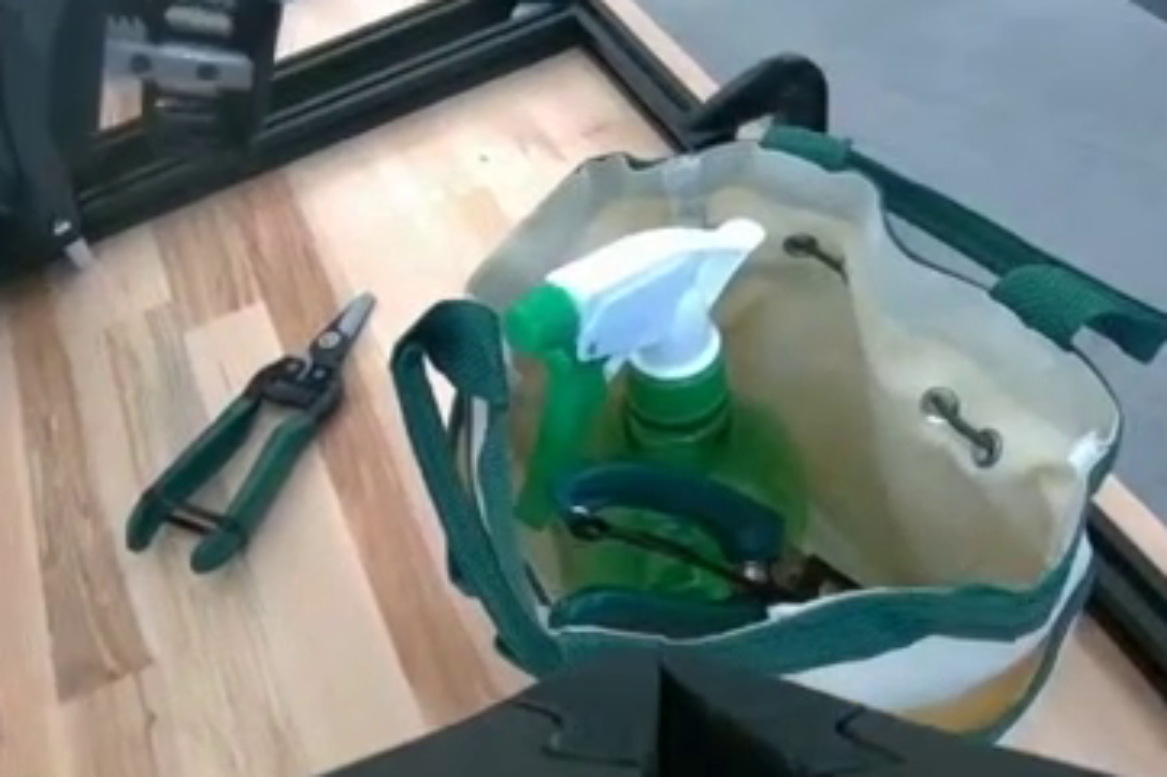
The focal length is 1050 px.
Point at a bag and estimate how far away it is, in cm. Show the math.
Position in the image: (897, 324)
Edges: (419, 319), (1084, 535)
Span in the image = sqrt((1084 - 419)**2 + (535 - 319)**2) = 699 px
True span ~ 17.4 cm
Distance = focal length * true span / span in the image = 1050 * 17.4 / 699 = 26.1 cm
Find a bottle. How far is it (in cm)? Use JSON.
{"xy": [610, 324], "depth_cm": 26.8}
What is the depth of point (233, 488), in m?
0.461
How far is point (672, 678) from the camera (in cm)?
9.1
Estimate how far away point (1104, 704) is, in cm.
34.5
